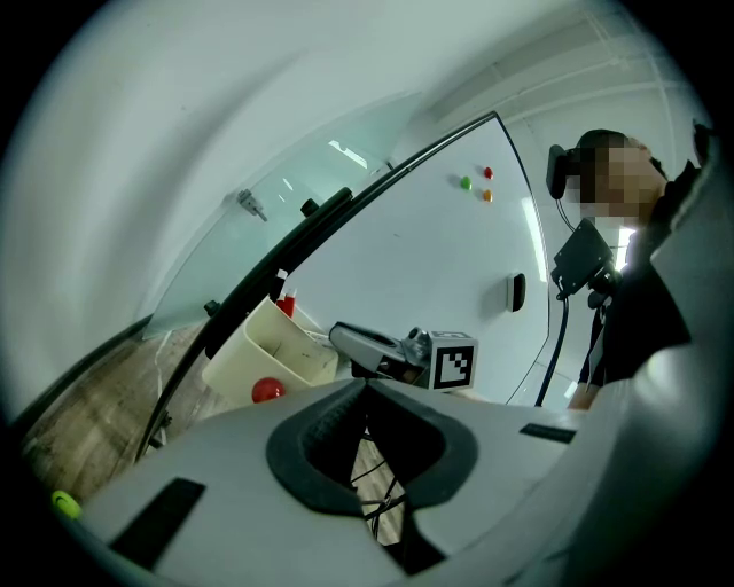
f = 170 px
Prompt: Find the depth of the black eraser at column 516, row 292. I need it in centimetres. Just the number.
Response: 38.7

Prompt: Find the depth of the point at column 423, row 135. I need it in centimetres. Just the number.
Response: 145.6

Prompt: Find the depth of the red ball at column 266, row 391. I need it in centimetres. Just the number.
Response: 13.0

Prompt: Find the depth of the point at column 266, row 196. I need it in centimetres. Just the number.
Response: 76.0

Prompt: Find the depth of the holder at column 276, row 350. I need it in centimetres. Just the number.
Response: 18.9

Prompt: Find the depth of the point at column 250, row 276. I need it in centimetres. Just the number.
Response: 19.9

